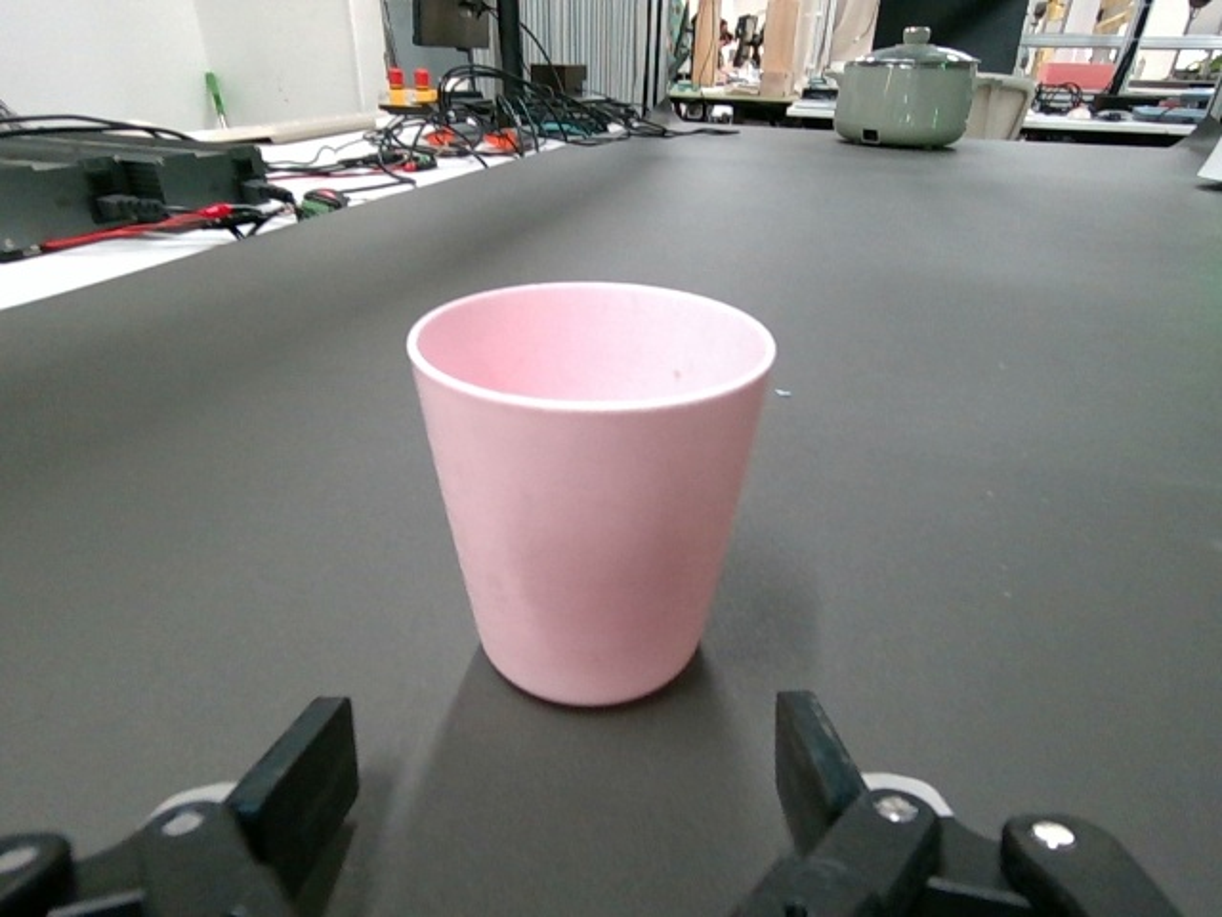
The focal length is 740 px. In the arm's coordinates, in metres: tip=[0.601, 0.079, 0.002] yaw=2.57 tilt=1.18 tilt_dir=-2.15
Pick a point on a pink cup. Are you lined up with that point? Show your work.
Pink cup: pixel (592, 409)
Going straight down, the gripper lands at: (570, 746)
Offset right in the image ≈ 0.005 m
Offset up in the image ≈ -0.005 m, after correcting for the viewing angle (in raw pixels, the point is above the landing spot)
Image right, in the arm's axes = (cos(yaw), sin(yaw)) = (cos(2.57), sin(2.57)) = (-0.841, 0.541)
Image up, in the arm's axes = (-sin(yaw), cos(yaw)) = (-0.541, -0.841)
Move = offset right · image right + offset up · image up = 0.005 · (-0.841, 0.541) + (-0.005) · (-0.541, -0.841) = (-0.001, 0.007) m
Goal = tip + move = (0.601, 0.079) + (-0.001, 0.007) = (0.600, 0.086) m
Length of the move = √((-0.001)² + 0.007²) = 0.007 m
Lined up (within 0.02 m)? 0.007 < 0.02, so yes
